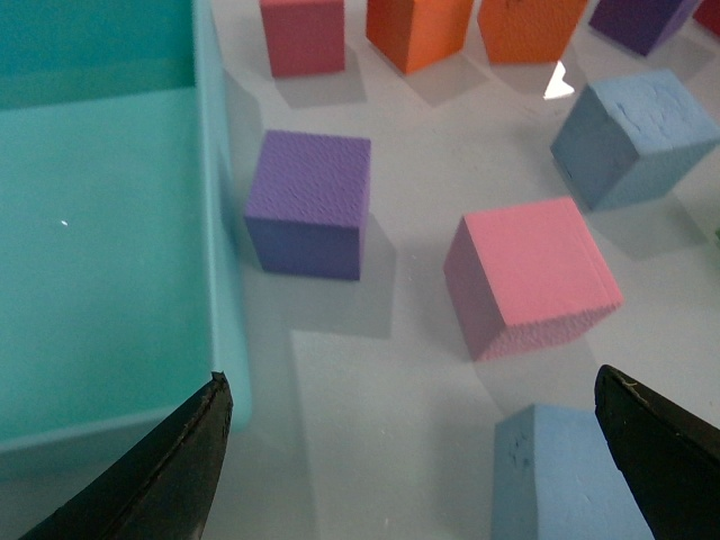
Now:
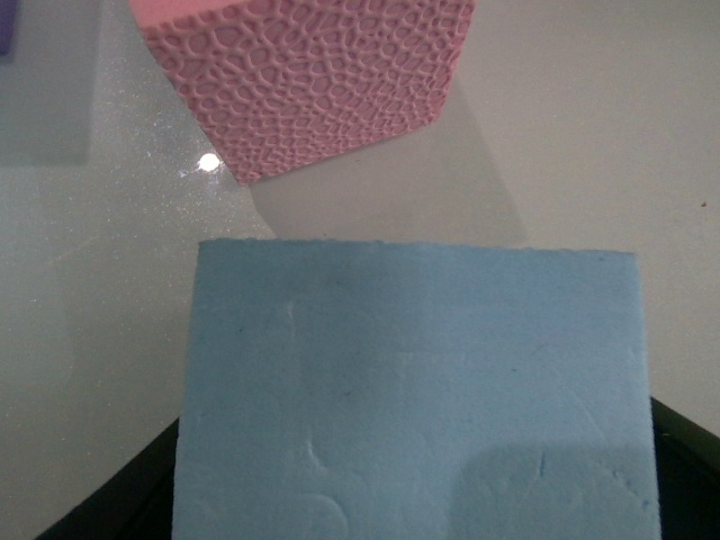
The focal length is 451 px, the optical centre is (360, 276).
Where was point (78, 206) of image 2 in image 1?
[384, 360]
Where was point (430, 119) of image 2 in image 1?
[568, 341]
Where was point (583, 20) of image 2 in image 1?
[641, 293]
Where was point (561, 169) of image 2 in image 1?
[633, 373]
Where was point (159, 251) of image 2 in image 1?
[426, 390]
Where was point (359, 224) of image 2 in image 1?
[528, 389]
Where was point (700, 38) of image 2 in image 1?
[704, 311]
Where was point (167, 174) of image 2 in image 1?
[429, 350]
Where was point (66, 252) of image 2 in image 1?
[378, 384]
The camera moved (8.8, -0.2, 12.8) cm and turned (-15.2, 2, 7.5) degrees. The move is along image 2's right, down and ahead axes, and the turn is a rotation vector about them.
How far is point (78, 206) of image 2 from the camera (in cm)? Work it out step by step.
In image 1: (384, 360)
Lens distortion: small
With the camera's turn undone = (384, 360) rotated by (15.2, -2, -7.5) degrees = (371, 237)
Disparity in x = 371 − 78 = 293 px
Pixels from centre = 371 − 360 = 11 px
Depth = (focal length × move right − pixels from centre × move ahead) / disparity = (451 × 8.8 − 11 × 12.8) / 293 = (3968.8 − 140.8) / 293 = 3828 / 293 = 13.1 cm
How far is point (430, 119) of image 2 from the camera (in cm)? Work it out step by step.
In image 1: (568, 341)
Lens distortion: small
With the camera's turn undone = (568, 341) rotated by (15.2, -2, -7.5) degrees = (549, 194)
Disparity in x = 549 − 430 = 119 px
Pixels from centre = 549 − 360 = 189 px
Depth = (focal length × move right − pixels from centre × move ahead) / disparity = (451 × 8.8 − 189 × 12.8) / 119 = (3968.8 − 2419.2) / 119 = 1549.6 / 119 = 13.0 cm
